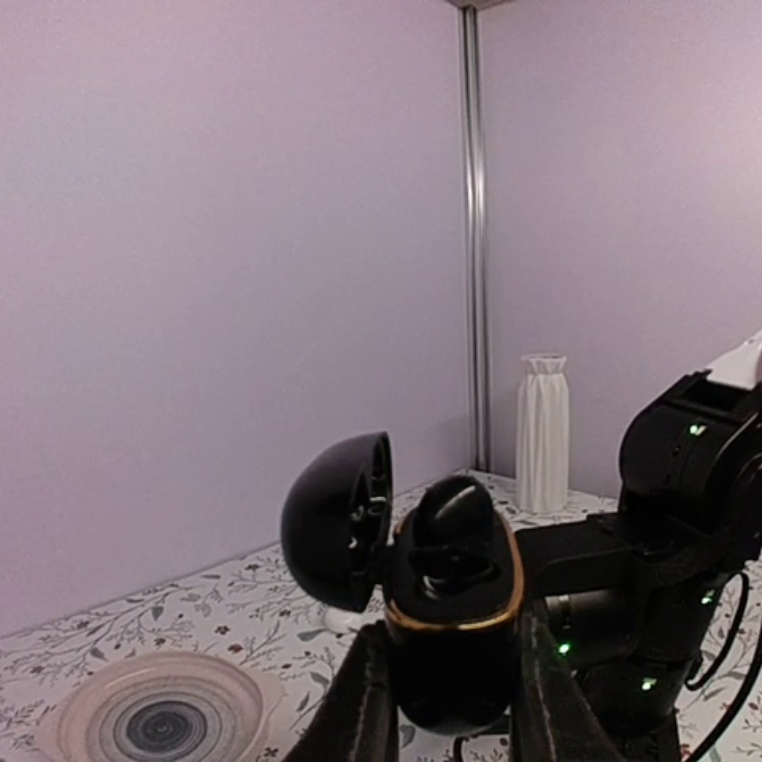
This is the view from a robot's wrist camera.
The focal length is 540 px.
### Grasp planning: width of the white vase? Tell me briefly.
Somewhere near 75 mm.

### How much does the white vase measure along its longest side? Tell me briefly.
Roughly 243 mm.

